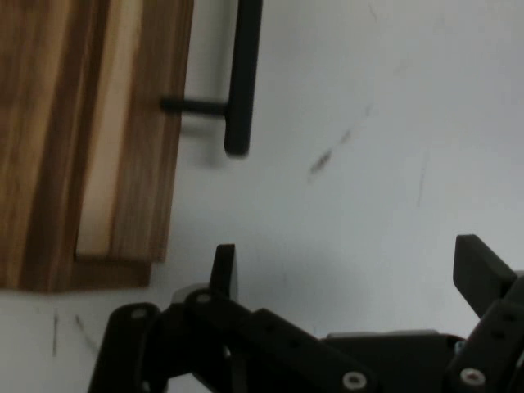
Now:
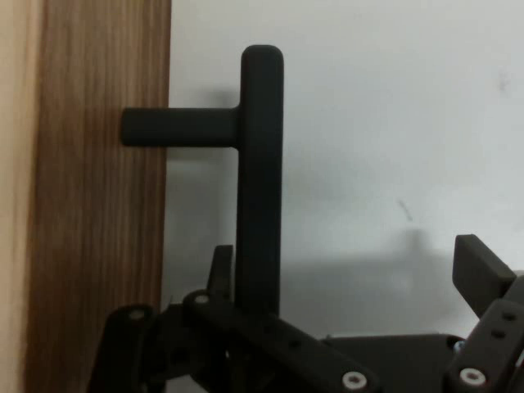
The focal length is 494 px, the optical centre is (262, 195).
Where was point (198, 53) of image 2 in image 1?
out of view
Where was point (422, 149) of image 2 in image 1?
out of view
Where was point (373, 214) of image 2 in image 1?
[356, 20]
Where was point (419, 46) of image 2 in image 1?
out of view
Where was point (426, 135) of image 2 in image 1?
out of view
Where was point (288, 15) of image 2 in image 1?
out of view
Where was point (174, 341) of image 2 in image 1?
moved
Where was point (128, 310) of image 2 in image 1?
on the gripper
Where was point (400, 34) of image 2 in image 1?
out of view
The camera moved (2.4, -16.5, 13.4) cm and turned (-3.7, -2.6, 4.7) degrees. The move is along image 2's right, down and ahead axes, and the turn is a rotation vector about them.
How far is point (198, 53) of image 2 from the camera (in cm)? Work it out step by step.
Same point in image 1: out of view, so can't triangulate
Estimated depth ≈ 23.4 cm
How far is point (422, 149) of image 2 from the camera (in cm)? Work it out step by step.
Same point in image 1: out of view, so can't triangulate
Estimated depth ≈ 21.9 cm
